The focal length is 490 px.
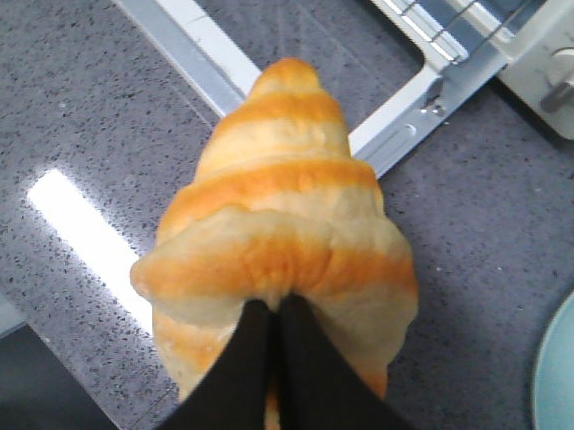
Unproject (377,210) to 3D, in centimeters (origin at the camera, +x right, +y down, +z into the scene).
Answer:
(2.5, -0.1, 13.4)

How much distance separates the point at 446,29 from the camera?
12.52 inches

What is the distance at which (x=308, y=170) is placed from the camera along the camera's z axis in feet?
0.418

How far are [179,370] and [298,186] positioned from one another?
2.27 inches

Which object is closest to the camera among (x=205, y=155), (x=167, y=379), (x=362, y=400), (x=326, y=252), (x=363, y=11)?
(x=362, y=400)

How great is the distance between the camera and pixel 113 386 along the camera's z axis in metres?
0.308

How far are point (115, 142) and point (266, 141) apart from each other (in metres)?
0.230

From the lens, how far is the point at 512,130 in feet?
1.154

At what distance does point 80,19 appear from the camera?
0.350 meters

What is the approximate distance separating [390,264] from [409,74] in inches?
10.32

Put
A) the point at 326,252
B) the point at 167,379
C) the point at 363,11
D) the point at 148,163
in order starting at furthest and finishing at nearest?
the point at 363,11
the point at 148,163
the point at 167,379
the point at 326,252

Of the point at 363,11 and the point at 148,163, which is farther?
the point at 363,11

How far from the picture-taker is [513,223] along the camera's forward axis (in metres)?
0.340

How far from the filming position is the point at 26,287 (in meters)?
0.316

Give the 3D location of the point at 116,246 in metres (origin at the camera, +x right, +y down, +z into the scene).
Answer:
(-0.112, 0.021, 0.322)

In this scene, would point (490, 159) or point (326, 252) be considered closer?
point (326, 252)

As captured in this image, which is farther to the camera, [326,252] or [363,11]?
[363,11]

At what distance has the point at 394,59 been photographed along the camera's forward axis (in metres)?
0.357

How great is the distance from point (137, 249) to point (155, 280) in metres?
0.211

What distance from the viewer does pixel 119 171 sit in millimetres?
331

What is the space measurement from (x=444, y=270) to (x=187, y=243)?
0.250 m

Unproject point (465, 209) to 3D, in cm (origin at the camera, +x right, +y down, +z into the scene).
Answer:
(12.2, -0.4, 34.0)

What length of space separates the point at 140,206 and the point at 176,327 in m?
0.215
